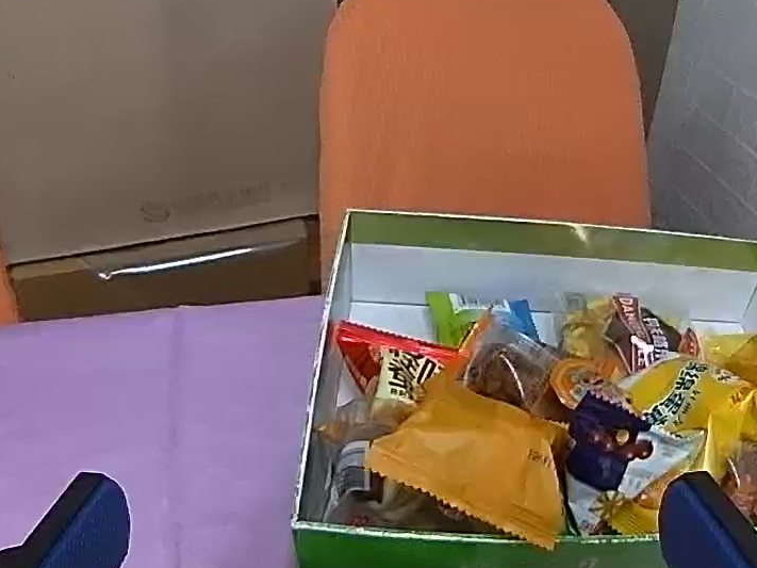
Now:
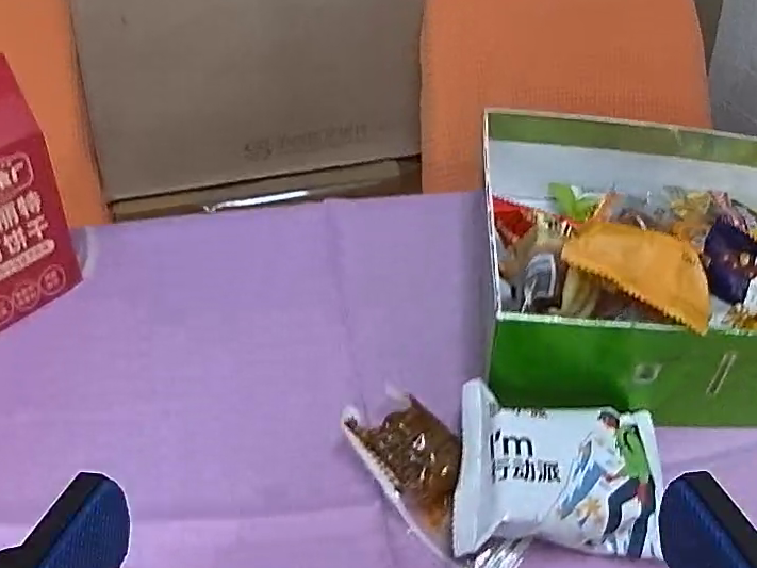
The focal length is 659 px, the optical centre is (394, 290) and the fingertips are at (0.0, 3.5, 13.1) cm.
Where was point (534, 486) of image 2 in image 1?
out of view
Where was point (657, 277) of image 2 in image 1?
[493, 483]
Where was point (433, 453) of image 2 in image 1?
out of view
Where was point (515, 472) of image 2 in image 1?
out of view
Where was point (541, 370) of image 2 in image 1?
[361, 565]
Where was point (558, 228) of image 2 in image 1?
[411, 372]
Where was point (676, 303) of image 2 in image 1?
[515, 514]
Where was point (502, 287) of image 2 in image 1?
[320, 465]
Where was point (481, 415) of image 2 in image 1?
out of view
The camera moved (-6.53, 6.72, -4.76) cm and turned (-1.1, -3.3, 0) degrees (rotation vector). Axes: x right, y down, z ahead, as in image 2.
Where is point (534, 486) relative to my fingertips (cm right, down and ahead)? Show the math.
Same point in image 1: out of view, so can't triangulate
Depth by eye ≈ 23.7 cm
Right of the camera ≈ 5.3 cm
Down from the camera ≈ 7.4 cm
Offset = (right, down, depth) - fingertips = (5.3, 7.4, 23.7) - (0.0, 3.5, 13.1) = (5.3, 3.9, 10.6) cm
Between the fingers? no
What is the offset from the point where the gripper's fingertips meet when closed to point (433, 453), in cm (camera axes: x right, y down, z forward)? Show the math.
Same point in image 1: out of view, so can't triangulate
Depth by eye ≈ 26.9 cm
Right of the camera = (x - centre x) * depth / focal length = (433 - 394) * 26.9 / 659 = 1.6 cm
Down from the camera = (y - centre y) * depth / focal length = (453 - 290) * 26.9 / 659 = 6.7 cm
Offset = (right, down, depth) - fingertips = (1.6, 6.7, 26.9) - (0.0, 3.5, 13.1) = (1.6, 3.2, 13.8) cm
Between the fingers? no
